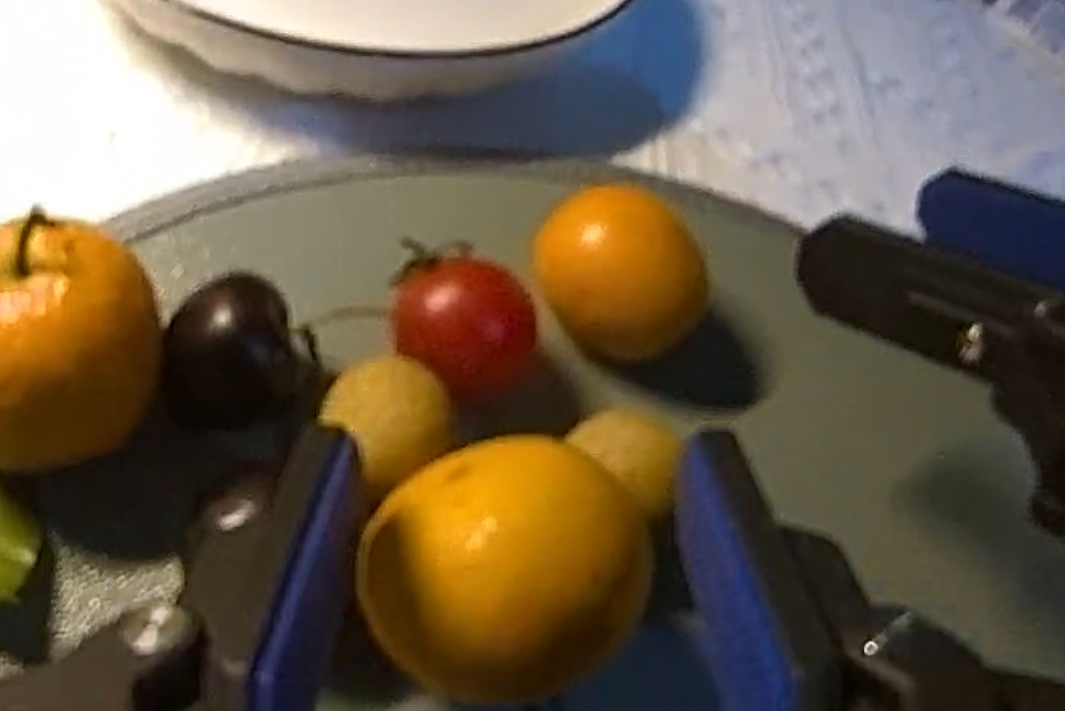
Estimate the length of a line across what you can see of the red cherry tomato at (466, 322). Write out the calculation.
True span ≈ 3.0 cm
Edges: (405, 270), (528, 374)
Apparent span = sqrt((528 - 405)^2 + (374 - 270)^2) = 161 px
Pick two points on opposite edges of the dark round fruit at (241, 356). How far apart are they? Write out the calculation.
True span ≈ 2.8 cm
Edges: (241, 271), (241, 430)
Apparent span = 430 - 271 = 159 px
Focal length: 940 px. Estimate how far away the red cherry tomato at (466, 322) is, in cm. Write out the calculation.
Depth = focal length * true span / apparent span = 940 * 3.0 / 161 = 17.5 cm
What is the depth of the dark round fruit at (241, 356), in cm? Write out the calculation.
Depth = focal length * true span / apparent span = 940 * 2.8 / 159 = 16.6 cm
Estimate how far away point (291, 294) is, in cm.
19.0
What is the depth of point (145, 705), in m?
0.068
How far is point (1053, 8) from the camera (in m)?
0.370
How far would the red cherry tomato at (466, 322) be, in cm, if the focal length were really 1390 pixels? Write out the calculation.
Depth = focal length * true span / apparent span = 1390 * 3.0 / 161 = 25.9 cm
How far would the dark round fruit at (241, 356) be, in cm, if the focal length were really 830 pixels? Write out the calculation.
Depth = focal length * true span / apparent span = 830 * 2.8 / 159 = 14.6 cm
